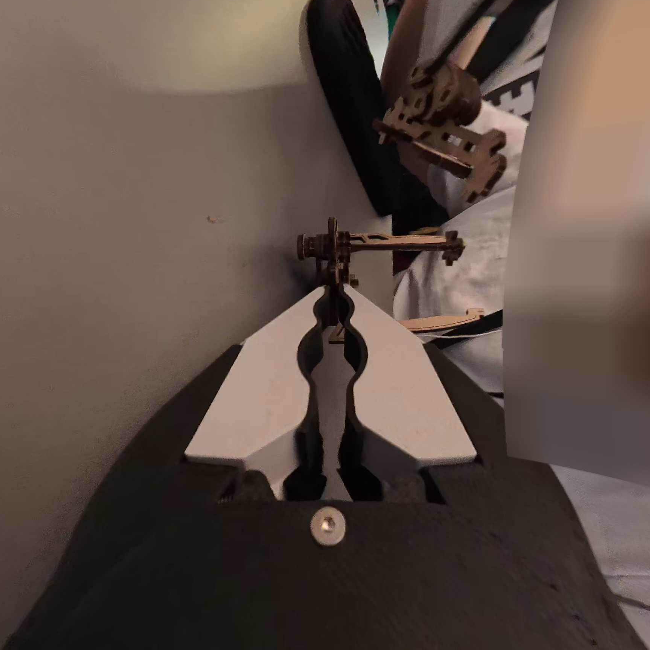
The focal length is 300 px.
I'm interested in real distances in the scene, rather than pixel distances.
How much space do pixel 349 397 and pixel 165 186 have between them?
8.9 centimetres

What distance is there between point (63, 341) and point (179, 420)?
3.2 centimetres

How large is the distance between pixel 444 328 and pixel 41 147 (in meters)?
0.153

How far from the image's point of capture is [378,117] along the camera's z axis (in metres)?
0.286

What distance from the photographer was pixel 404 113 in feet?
0.339

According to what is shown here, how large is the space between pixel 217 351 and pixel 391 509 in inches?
3.22

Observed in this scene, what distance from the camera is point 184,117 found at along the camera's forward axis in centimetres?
11.0

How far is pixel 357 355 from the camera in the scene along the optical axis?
0.330ft

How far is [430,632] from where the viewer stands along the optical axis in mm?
41

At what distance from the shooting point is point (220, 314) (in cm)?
11.6

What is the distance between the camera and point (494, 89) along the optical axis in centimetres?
61.7

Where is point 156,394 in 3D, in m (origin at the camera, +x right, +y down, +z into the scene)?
(-0.049, 0.020, 0.092)

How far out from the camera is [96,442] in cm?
7.8

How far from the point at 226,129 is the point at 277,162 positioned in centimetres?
3.7

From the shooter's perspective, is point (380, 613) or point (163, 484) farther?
point (163, 484)

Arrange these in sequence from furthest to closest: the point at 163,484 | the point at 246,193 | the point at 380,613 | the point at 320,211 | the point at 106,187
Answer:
the point at 320,211, the point at 246,193, the point at 106,187, the point at 163,484, the point at 380,613

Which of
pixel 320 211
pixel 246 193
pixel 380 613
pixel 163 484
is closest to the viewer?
pixel 380 613

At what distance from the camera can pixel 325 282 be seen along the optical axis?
0.156 metres

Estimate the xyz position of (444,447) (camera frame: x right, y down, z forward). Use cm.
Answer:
(2.6, 2.7, 6.6)

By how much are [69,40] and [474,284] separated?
0.328m

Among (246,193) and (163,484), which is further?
(246,193)

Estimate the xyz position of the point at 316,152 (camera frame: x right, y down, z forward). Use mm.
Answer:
(-5, -117, 203)

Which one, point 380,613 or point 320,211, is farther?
point 320,211
